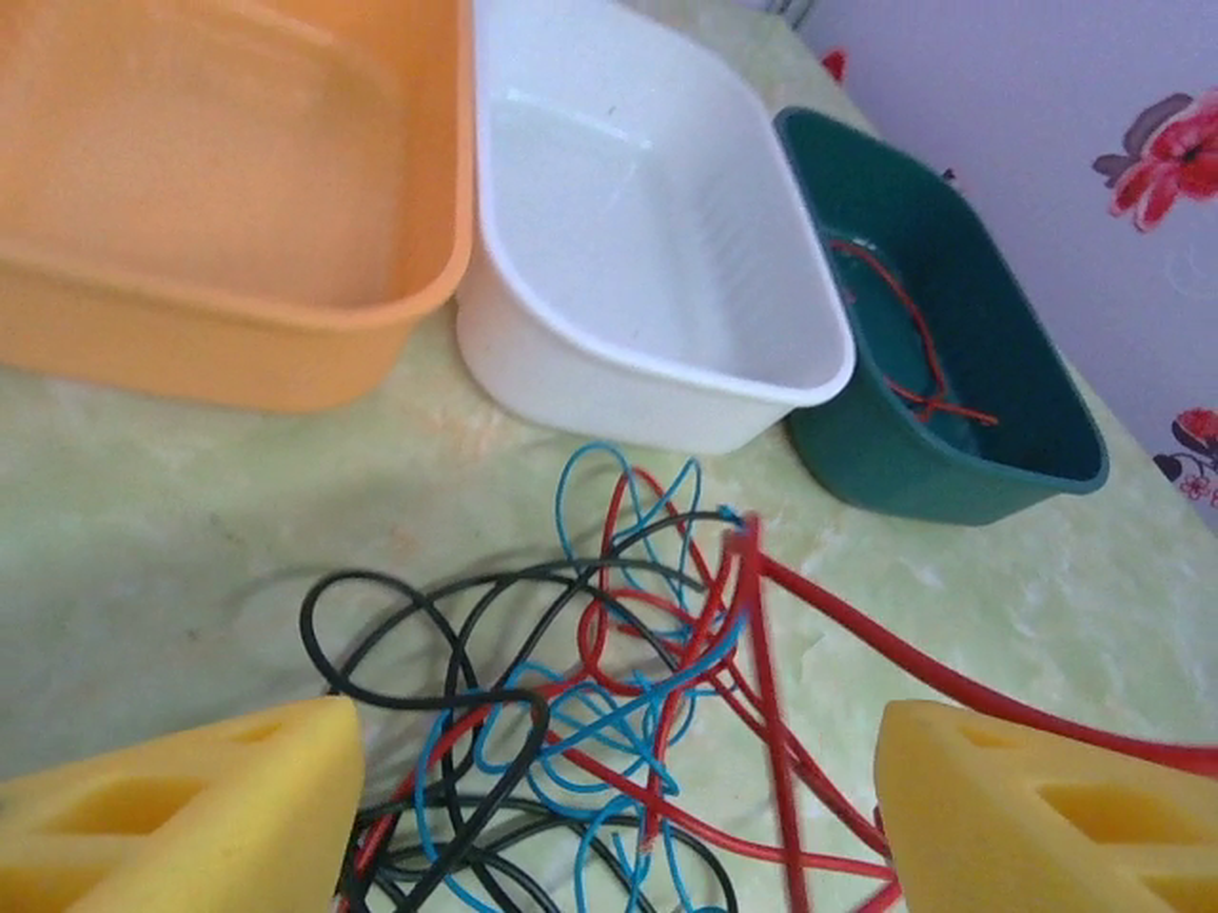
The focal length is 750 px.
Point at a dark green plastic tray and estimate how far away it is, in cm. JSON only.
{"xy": [952, 362], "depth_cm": 45.5}
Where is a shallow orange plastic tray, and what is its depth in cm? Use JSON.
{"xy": [229, 210], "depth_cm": 27.7}
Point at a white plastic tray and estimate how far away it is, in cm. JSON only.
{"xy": [648, 248], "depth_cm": 39.0}
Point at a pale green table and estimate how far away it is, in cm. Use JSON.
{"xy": [153, 514], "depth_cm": 21.3}
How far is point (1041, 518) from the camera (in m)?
0.44
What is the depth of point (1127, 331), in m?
0.60
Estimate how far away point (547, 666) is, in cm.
24.3
